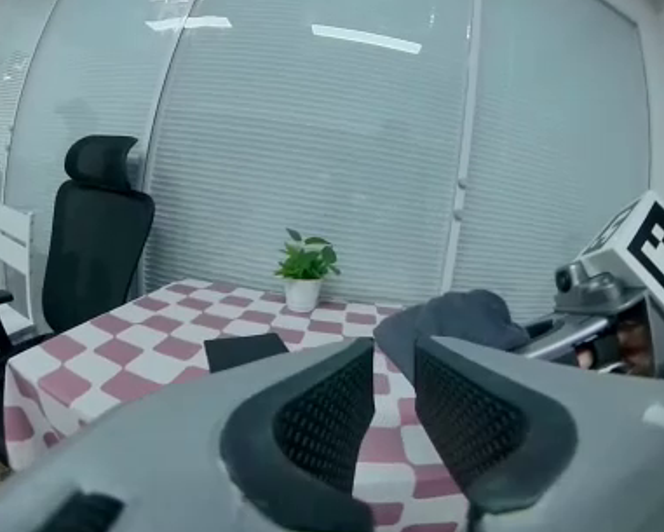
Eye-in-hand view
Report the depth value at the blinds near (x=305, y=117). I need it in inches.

30.2

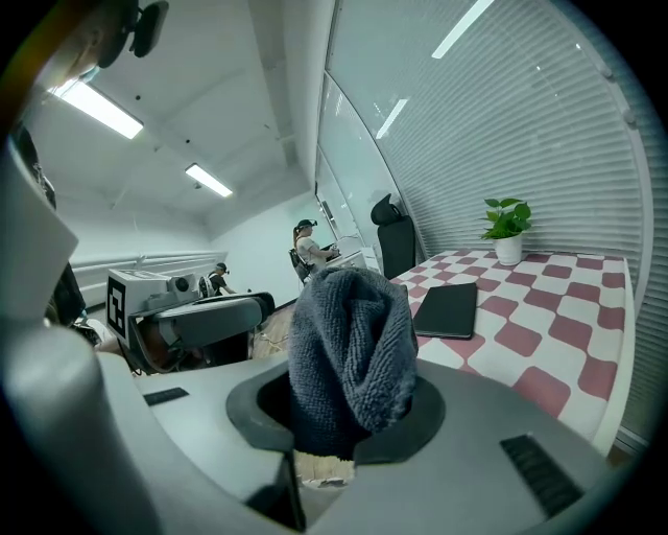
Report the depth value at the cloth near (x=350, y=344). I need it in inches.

2.5

